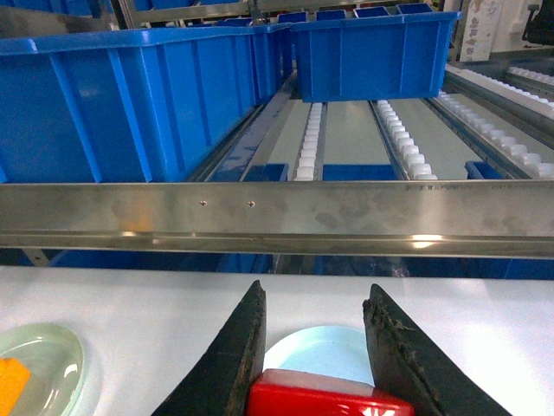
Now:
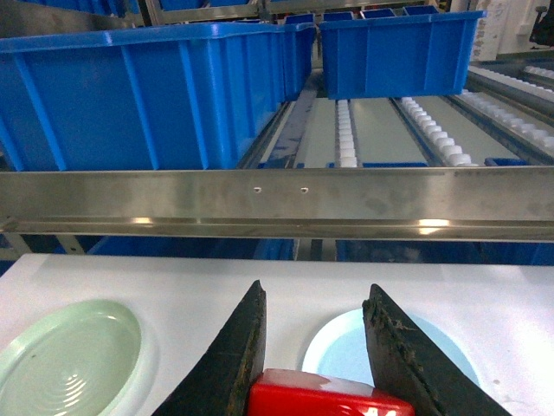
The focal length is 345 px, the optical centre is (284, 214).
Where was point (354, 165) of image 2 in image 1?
[310, 175]
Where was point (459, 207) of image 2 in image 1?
[412, 222]
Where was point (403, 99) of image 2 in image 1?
[379, 102]
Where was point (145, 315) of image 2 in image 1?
[95, 331]
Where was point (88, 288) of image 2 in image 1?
[40, 302]
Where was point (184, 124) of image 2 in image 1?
[124, 135]
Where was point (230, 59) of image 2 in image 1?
[173, 66]
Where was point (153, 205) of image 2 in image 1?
[100, 219]
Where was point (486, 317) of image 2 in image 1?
[445, 335]
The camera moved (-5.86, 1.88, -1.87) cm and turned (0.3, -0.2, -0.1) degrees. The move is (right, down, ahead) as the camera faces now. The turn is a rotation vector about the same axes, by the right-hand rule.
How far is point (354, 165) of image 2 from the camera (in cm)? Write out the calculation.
Match in image 1: (310, 175)
Lens distortion: small
Corrected for the turn = (310, 175) rotated by (-0.3, 0.2, 0.1) degrees = (311, 177)
Parallax in x = 311 - 354 = -43 px
Pixels from centre = 311 - 284 = 27 px
Depth = (focal length · move right - pixels from centre · move ahead) / parallax = (345 · (-5.86) - 27 · (-1.87)) / (-43) = (-2021.7 - (-50.49)) / (-43) = -1971.21 / (-43) = 45.8 cm
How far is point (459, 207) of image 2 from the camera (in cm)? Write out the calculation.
Match in image 1: (412, 222)
Lens distortion: small
Corrected for the turn = (412, 222) rotated by (-0.3, 0.2, 0.1) degrees = (413, 224)
Parallax in x = 413 - 459 = -46 px
Pixels from centre = 413 - 284 = 129 px
Depth = (focal length · move right - pixels from centre · move ahead) / parallax = (345 · (-5.86) - 129 · (-1.87)) / (-46) = (-2021.7 - (-241.23)) / (-46) = -1780.47 / (-46) = 38.7 cm
